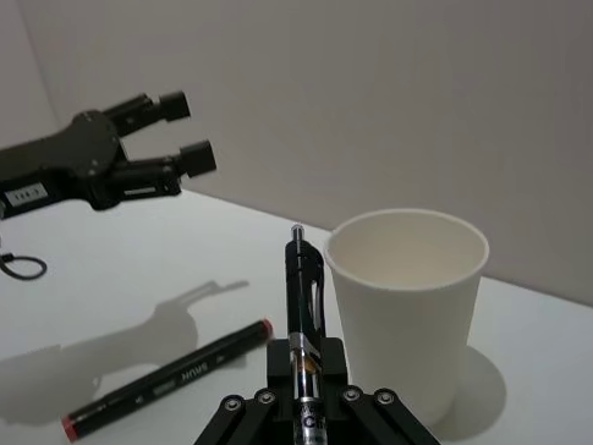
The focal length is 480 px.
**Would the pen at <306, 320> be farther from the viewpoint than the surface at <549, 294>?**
no

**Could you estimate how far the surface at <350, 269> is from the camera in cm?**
~29.3 centimetres

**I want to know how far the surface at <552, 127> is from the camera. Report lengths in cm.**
~33.6 centimetres

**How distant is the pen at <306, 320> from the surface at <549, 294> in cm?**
~31.1 centimetres

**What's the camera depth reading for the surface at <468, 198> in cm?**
~40.4 centimetres

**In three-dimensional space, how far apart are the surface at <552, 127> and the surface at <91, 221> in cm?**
~51.1 centimetres

